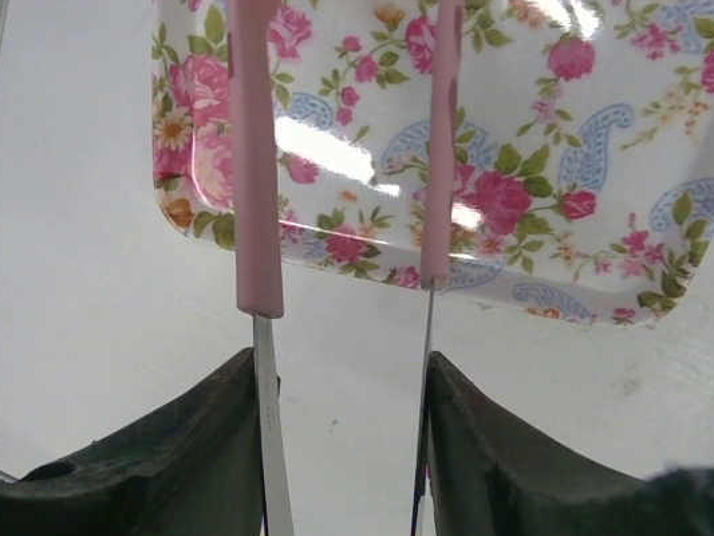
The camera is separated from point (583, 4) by 7.8 in.
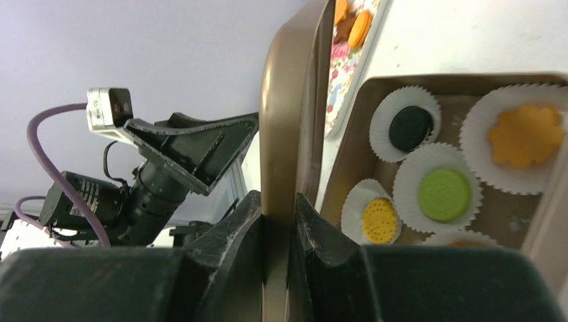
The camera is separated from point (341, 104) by 15.9 in.
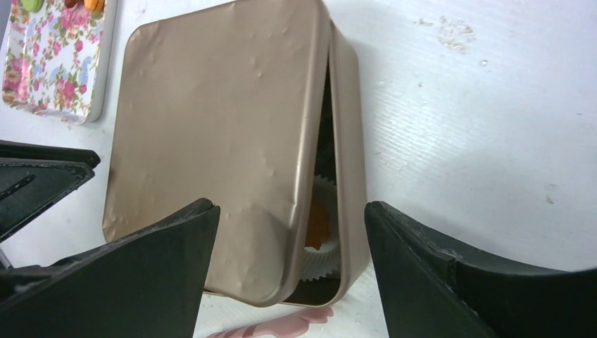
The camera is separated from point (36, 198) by 8.6 in.
